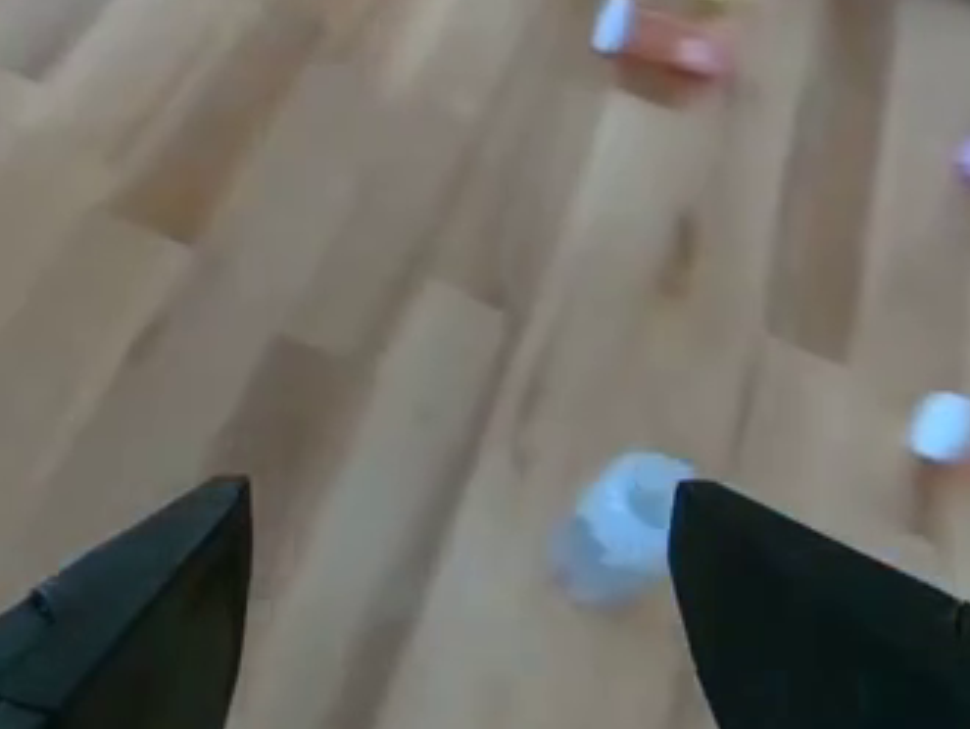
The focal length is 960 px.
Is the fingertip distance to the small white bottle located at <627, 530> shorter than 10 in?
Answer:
Yes
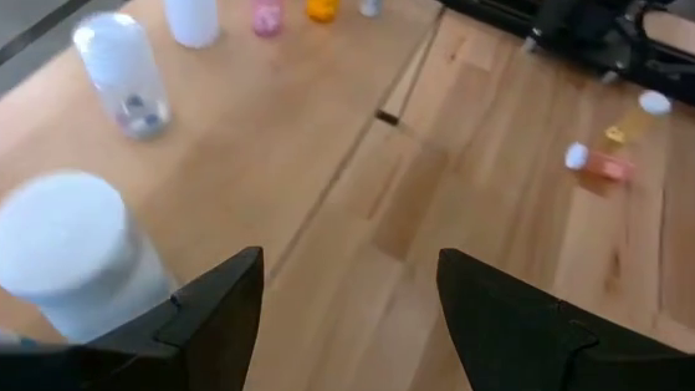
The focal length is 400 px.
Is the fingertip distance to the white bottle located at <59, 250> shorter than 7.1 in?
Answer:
Yes
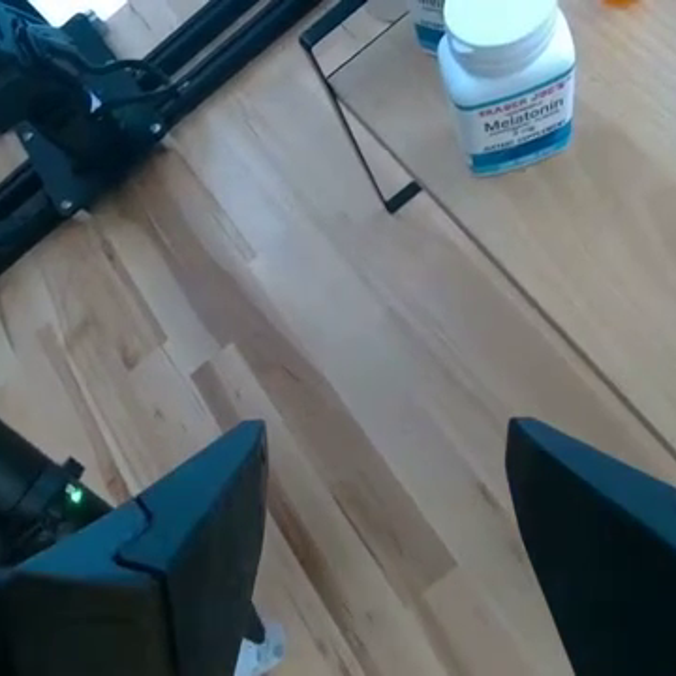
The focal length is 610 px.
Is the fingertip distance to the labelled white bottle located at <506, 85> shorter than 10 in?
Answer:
Yes
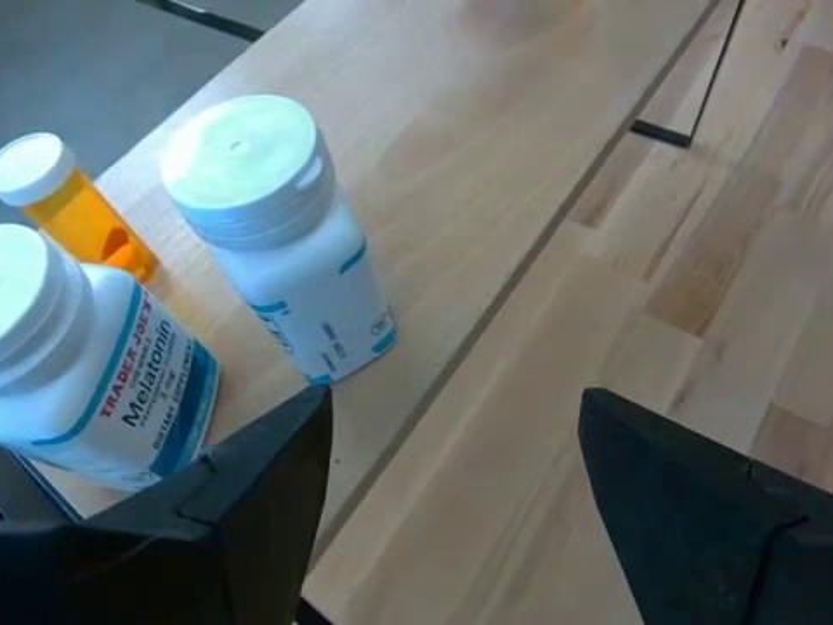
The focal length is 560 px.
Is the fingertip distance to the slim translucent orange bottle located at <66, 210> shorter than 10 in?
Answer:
Yes
